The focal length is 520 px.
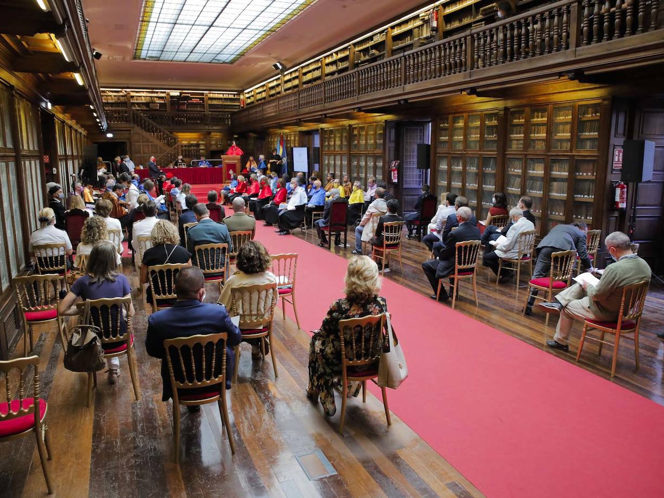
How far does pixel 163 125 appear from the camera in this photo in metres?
22.6

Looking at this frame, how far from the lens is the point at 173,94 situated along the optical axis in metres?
23.8

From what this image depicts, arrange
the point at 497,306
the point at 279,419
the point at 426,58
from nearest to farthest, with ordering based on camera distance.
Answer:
the point at 279,419 → the point at 497,306 → the point at 426,58

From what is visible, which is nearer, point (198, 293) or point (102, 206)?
point (198, 293)

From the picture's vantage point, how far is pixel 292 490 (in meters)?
2.88

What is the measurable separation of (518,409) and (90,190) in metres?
10.7

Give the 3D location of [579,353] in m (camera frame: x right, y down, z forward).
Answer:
(2.17, 0.92, 4.54)

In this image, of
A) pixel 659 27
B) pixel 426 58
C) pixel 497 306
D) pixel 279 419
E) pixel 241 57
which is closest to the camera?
pixel 279 419

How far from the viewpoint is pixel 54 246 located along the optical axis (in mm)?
5475

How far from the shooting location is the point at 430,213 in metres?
10.0

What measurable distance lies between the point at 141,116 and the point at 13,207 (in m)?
17.0

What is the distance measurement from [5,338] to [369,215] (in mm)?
5183

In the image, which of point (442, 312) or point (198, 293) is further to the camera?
point (442, 312)

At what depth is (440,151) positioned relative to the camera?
10552mm

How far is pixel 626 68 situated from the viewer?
538 cm

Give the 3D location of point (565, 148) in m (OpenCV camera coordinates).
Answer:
(3.45, -1.49, 7.68)

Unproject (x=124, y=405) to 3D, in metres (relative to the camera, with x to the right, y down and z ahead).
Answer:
(-1.55, 1.17, 3.86)

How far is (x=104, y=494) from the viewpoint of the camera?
2.82 metres

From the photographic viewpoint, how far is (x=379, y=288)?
336 cm

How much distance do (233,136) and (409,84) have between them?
1624cm

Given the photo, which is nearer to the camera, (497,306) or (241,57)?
(497,306)

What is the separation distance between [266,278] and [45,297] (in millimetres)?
1959

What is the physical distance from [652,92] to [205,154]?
20140mm
